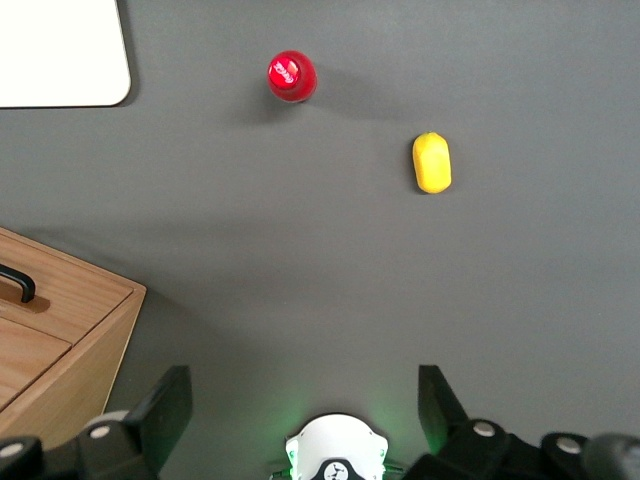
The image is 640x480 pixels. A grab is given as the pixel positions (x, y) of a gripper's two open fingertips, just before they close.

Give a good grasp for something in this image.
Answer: [[405, 166], [451, 157]]

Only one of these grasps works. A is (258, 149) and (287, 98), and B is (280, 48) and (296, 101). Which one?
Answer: B

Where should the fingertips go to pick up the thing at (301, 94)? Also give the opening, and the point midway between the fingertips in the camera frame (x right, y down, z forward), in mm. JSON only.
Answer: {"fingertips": [[274, 105], [303, 49]], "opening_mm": 57, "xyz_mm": [-34, -153, 361]}

